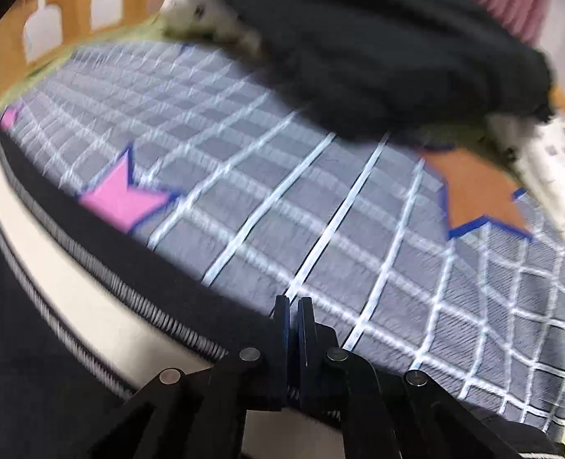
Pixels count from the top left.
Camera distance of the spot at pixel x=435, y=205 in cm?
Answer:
Approximately 19.1cm.
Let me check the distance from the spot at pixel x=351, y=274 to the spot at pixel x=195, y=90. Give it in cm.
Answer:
Approximately 25.6cm.
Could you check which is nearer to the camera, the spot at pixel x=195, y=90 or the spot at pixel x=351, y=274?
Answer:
The spot at pixel x=351, y=274.
